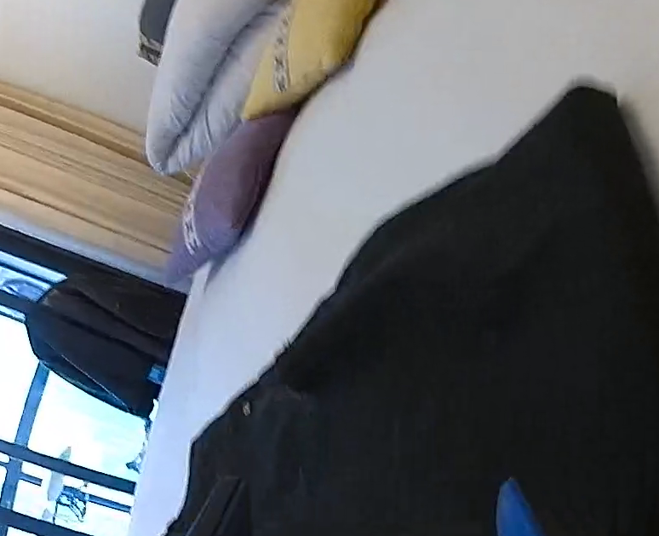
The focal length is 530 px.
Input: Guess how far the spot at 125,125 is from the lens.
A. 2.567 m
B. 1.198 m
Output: A
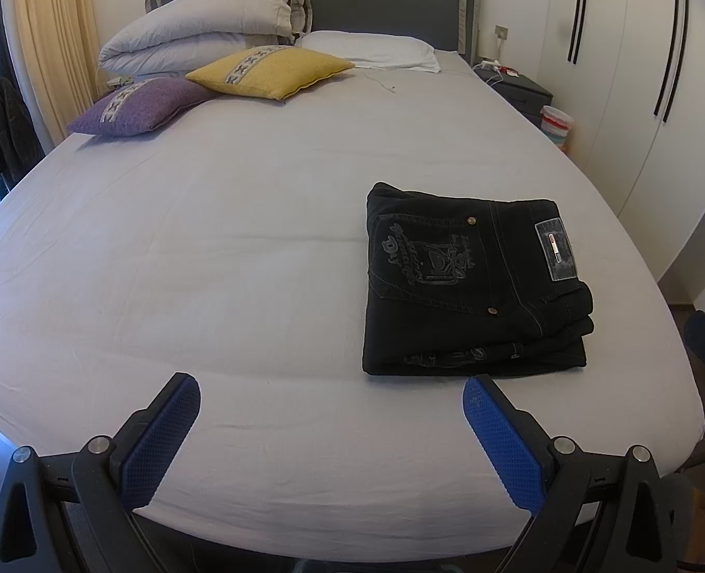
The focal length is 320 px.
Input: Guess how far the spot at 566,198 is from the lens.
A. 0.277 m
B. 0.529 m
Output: B
